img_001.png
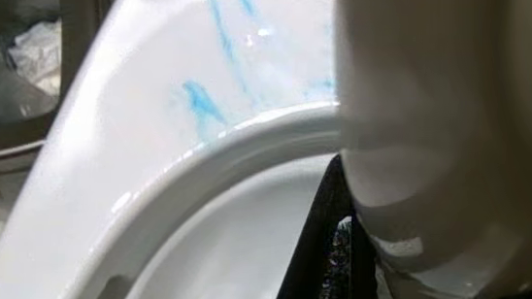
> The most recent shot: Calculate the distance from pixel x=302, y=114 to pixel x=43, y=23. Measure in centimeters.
39.9
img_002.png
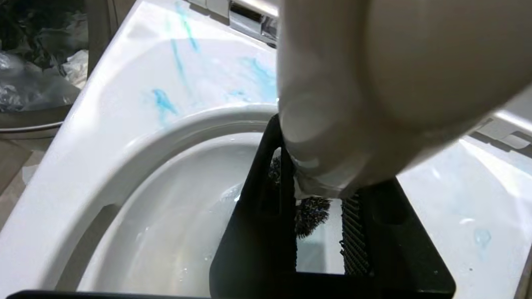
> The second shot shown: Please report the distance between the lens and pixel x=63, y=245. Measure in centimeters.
25.1
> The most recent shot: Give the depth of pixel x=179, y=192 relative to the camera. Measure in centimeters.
35.1
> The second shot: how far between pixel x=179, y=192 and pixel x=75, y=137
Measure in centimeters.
11.9
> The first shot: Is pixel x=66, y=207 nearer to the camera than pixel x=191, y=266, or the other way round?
pixel x=66, y=207
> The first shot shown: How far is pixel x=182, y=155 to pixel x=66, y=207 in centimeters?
6.1
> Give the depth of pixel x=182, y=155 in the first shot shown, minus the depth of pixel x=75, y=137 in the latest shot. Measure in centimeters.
5.7
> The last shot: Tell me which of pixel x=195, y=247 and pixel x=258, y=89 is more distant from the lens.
pixel x=195, y=247
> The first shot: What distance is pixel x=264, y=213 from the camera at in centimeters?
38.9
